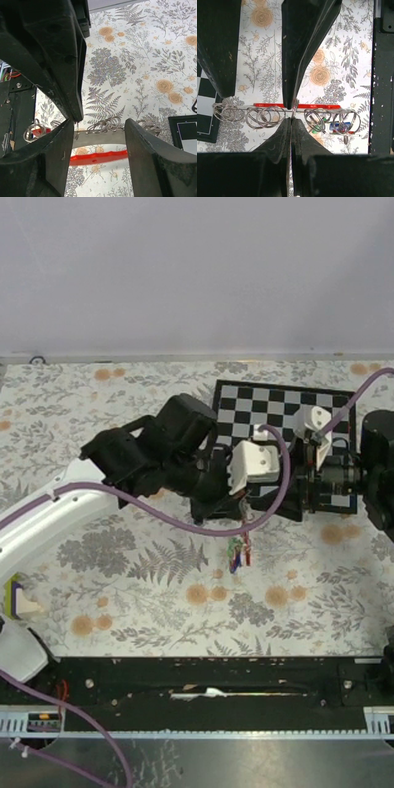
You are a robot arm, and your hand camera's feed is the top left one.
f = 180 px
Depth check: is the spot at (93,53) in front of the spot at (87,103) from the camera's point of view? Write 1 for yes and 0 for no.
0

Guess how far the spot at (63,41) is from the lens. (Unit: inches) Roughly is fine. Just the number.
4

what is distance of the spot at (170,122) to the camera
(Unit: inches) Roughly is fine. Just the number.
14

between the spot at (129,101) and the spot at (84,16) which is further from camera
spot at (129,101)

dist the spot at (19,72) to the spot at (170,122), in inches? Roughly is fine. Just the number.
13

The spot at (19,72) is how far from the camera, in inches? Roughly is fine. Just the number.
5

